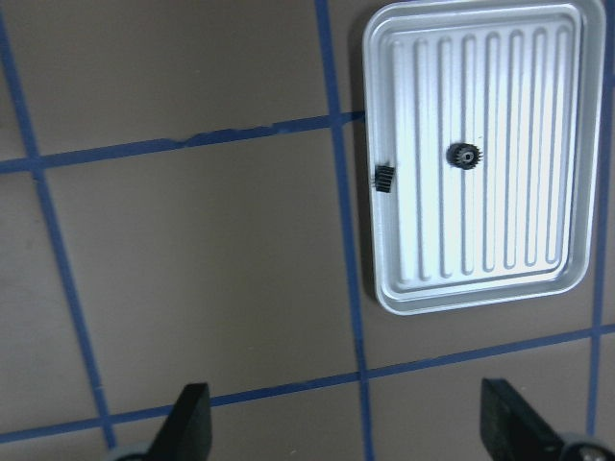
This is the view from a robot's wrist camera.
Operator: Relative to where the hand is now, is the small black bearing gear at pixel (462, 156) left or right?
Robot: Right
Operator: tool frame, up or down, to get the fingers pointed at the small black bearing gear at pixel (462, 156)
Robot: Up
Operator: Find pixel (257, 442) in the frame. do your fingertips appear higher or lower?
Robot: Higher
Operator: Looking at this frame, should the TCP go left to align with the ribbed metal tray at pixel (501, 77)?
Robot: No
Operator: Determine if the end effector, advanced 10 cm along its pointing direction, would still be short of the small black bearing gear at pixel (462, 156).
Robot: Yes
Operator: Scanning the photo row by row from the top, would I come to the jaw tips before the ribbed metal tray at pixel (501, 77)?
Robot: No
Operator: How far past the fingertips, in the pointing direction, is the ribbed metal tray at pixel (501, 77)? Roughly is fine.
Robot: About 23 cm
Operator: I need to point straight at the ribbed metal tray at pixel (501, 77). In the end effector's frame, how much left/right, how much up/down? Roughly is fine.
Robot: Right by 15 cm, up by 16 cm
